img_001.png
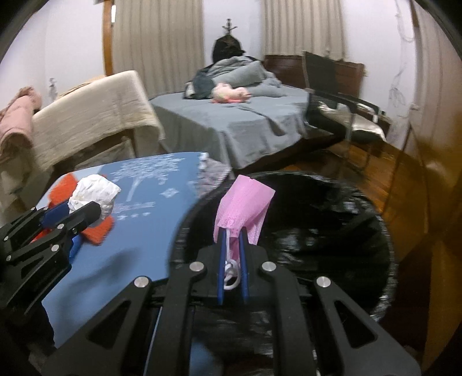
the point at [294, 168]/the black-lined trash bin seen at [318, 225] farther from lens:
point at [294, 168]
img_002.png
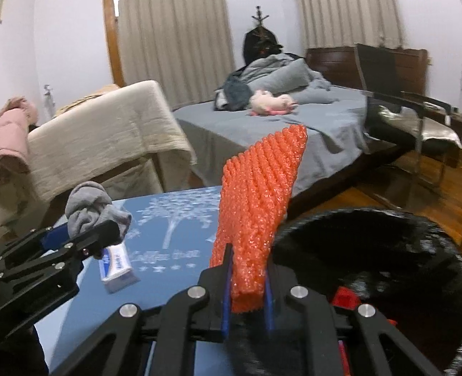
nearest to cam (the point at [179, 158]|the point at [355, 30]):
point at [179, 158]
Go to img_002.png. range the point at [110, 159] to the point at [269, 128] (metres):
0.7
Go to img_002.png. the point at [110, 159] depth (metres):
0.7
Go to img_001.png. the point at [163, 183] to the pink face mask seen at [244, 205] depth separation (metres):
0.2
